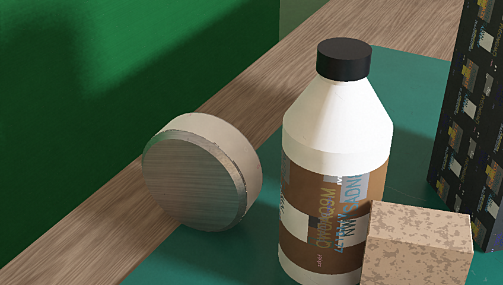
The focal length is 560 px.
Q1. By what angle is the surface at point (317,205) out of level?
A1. 90 degrees.

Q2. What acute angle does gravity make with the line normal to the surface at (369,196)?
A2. 90 degrees.

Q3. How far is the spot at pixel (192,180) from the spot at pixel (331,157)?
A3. 4.6 in.

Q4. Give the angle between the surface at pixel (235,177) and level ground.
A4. 71 degrees.

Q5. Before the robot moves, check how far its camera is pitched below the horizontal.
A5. 34 degrees.

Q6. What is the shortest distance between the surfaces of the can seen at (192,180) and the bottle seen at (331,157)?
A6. 0.8 in.

